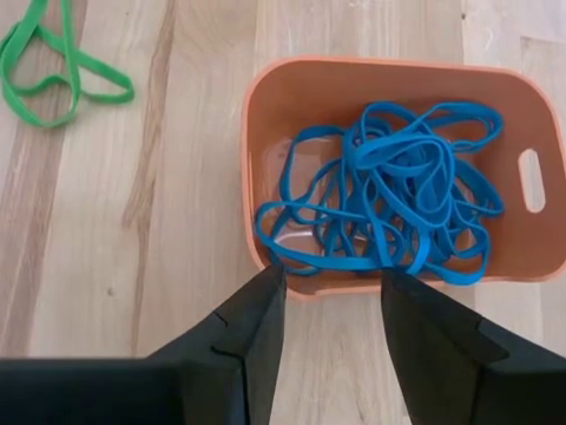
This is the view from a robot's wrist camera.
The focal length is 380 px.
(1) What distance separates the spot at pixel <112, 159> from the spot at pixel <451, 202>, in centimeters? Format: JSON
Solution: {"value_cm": 17.6}
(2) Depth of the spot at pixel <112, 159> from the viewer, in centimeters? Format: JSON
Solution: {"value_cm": 20.4}
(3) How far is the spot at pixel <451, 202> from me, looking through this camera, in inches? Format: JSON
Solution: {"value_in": 7.4}
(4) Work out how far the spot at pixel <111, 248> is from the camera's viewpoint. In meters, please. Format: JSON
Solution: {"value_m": 0.195}
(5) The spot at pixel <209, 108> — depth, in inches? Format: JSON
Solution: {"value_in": 8.6}
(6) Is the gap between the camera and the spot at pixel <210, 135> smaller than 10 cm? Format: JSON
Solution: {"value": false}
